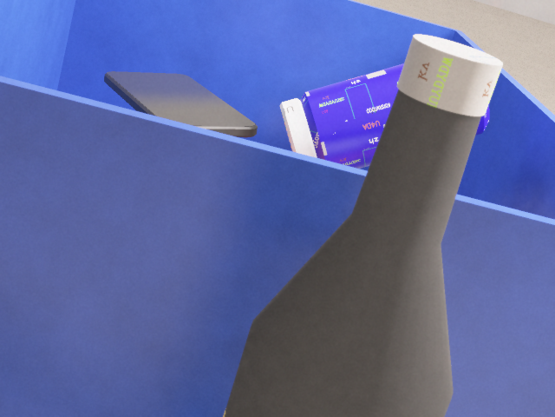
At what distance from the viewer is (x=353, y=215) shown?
33.4cm

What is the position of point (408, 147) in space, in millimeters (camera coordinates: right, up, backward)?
(42, 20, -314)

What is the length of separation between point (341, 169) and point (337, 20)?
0.595 meters

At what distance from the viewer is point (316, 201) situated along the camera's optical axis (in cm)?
44.9

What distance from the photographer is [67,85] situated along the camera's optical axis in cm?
102.6

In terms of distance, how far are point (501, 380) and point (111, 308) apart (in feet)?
0.637

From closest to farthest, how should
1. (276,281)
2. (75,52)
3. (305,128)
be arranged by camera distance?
(276,281) → (305,128) → (75,52)

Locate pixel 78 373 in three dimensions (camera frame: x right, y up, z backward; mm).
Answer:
(-96, -80, -477)

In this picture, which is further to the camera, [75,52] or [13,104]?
[75,52]

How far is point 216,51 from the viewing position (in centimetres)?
101.9

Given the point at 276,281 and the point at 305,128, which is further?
the point at 305,128

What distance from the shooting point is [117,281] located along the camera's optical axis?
46.0 cm

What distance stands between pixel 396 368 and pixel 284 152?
15.0cm

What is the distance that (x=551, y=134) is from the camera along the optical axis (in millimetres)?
697

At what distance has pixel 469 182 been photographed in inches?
33.54

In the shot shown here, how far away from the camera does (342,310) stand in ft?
1.059

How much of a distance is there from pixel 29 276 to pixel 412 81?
0.227m

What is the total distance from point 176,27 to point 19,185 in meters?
0.593

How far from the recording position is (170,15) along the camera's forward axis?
3.294ft

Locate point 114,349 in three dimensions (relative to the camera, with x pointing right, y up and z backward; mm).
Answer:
(-78, -68, -473)

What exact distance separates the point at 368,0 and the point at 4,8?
235.5cm

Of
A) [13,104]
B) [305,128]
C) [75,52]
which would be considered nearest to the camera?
[13,104]
